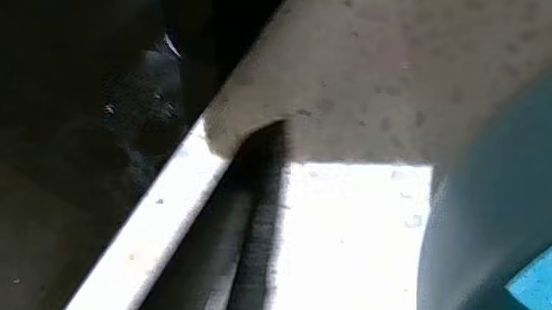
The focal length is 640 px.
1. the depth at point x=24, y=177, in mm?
149 millimeters or so.
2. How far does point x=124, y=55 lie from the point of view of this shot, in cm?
13.3 centimeters, roughly.
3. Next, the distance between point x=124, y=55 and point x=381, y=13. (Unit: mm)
Straight line: 52 millimeters.
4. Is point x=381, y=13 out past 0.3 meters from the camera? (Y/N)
N.
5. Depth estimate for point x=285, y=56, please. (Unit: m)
Point x=285, y=56 sits about 0.134 meters away.
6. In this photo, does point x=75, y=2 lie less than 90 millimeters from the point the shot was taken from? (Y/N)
N.
